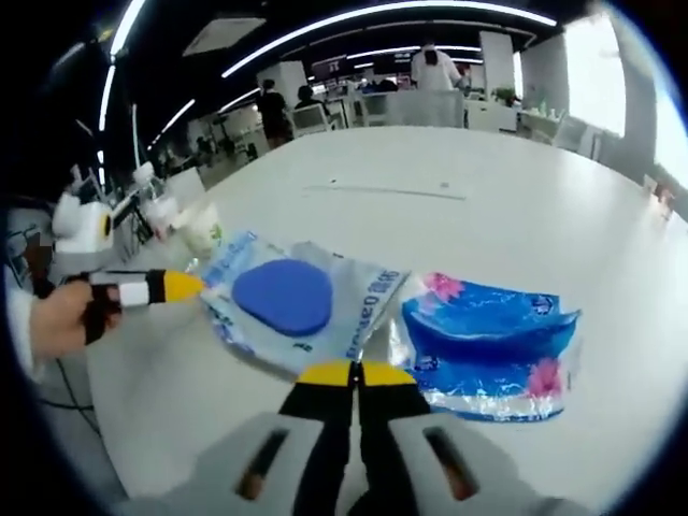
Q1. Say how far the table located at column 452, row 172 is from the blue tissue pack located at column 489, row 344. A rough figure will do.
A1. Around 338 mm, point to point.

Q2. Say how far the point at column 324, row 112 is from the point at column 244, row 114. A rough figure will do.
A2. Around 3410 mm, point to point.

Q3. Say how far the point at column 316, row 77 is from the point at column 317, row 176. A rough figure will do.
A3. Around 3425 mm, point to point.

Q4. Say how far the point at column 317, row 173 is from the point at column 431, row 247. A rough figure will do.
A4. Around 333 mm, point to point.

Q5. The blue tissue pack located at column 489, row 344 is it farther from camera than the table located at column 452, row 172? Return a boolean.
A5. false

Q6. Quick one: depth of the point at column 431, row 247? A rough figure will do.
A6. It's about 227 mm away.

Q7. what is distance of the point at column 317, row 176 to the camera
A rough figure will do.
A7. Estimated at 443 mm.

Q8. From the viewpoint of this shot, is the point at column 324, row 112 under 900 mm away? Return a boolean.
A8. false

